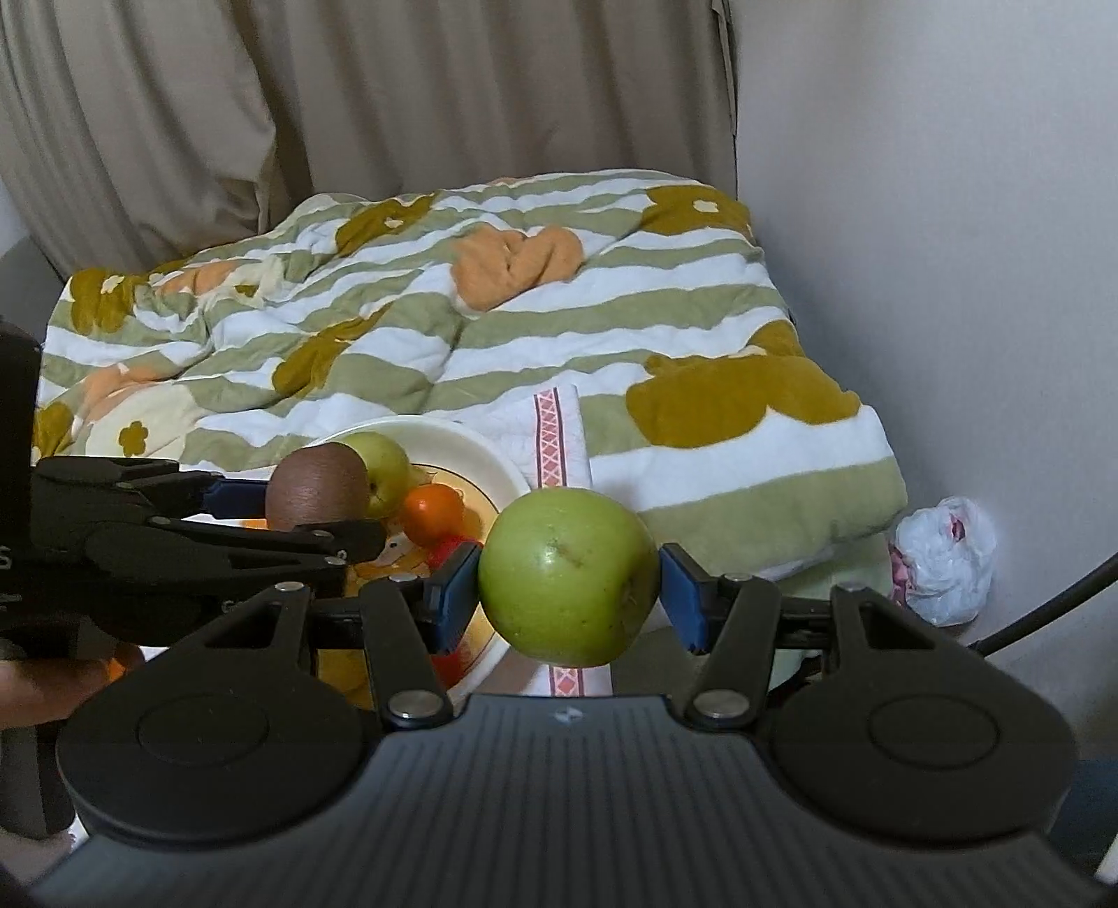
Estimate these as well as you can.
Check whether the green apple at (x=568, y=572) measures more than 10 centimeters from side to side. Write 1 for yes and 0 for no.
0
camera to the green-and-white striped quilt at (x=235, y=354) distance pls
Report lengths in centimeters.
The camera is 77.7 centimeters from the green-and-white striped quilt at (x=235, y=354).
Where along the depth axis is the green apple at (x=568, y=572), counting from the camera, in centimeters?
The green apple at (x=568, y=572) sits about 11.4 centimeters away.
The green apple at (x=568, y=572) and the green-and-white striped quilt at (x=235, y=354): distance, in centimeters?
~89.5 centimeters
